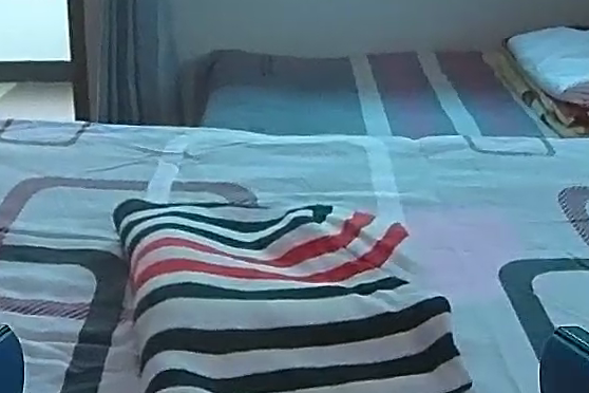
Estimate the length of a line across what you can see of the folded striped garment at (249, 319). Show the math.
Real size ≈ 21.7 cm
Edge pixels: (132, 330), (448, 302)
Size in pixels = √((448 − 132)² + (330 − 302)²) = 317 px
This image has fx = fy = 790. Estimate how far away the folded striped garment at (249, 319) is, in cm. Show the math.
Distance from the camera = focal length × real size ÷ size in pixels = 790 × 21.7 ÷ 317 = 54.1 cm
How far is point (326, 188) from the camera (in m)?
0.829
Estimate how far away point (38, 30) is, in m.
3.704
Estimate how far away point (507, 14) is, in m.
2.351
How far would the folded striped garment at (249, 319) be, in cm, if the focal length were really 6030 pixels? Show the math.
Distance from the camera = focal length × real size ÷ size in pixels = 6030 × 21.7 ÷ 317 = 412.8 cm
